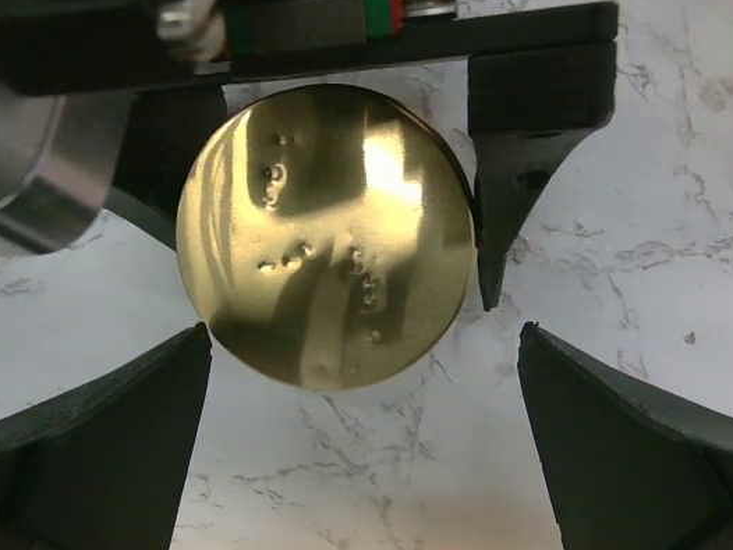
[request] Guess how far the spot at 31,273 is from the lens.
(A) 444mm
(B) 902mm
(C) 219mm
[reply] (C) 219mm
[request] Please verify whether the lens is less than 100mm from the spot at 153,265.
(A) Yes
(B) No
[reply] (B) No
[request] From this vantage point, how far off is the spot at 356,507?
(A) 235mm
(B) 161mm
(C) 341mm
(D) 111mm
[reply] (A) 235mm
